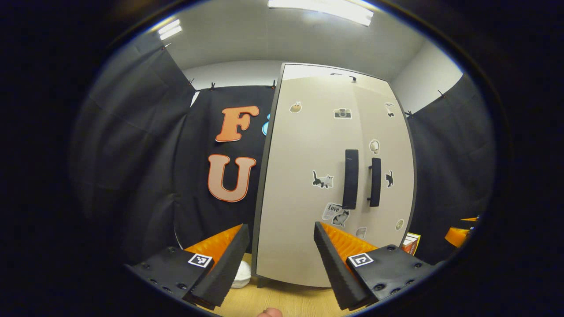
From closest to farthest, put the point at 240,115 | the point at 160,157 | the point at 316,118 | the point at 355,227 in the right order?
the point at 355,227
the point at 316,118
the point at 160,157
the point at 240,115

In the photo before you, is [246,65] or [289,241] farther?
[246,65]

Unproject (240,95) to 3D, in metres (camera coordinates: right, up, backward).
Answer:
(-0.320, 0.575, -0.965)

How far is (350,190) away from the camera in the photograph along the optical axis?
260 millimetres

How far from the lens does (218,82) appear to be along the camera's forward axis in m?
1.171

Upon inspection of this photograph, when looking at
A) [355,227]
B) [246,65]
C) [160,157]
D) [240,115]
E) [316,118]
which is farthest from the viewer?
[246,65]

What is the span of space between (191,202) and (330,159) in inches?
35.72

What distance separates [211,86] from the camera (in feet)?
3.331

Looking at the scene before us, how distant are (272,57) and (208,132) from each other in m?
1.728

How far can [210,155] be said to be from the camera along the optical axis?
0.825 m

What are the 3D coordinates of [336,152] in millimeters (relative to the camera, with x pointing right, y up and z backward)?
(145, 22, -345)

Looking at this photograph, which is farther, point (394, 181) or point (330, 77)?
point (330, 77)

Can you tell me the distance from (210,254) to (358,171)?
29.6cm

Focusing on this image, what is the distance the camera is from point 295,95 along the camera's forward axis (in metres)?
0.420

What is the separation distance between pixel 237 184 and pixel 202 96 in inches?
35.85

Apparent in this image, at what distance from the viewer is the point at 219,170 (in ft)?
2.640

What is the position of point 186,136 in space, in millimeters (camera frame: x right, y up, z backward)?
(-652, 185, -796)

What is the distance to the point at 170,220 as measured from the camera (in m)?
0.600

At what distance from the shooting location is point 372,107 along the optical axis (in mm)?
372

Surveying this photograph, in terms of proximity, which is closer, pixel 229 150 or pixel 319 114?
pixel 319 114

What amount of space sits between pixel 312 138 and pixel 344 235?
30.4cm

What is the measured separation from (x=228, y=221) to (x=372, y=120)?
37.37 inches

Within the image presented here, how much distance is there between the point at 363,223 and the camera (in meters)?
0.293
